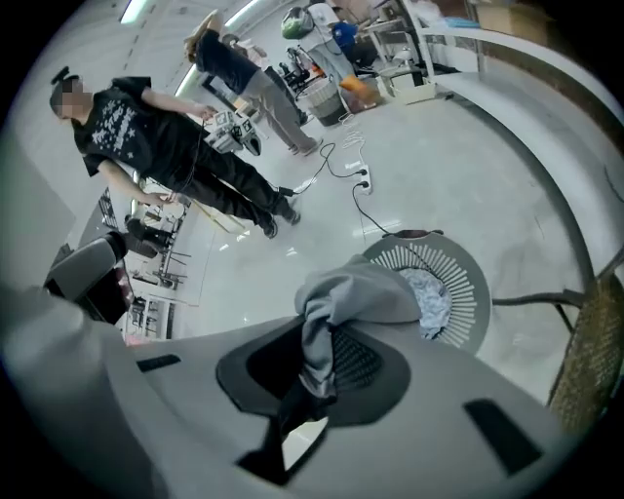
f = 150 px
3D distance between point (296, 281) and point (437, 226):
771 millimeters
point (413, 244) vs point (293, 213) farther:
point (293, 213)
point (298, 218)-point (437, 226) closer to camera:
point (437, 226)
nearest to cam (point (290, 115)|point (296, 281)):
point (296, 281)
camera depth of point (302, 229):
960 millimeters
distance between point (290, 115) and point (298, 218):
903 millimeters
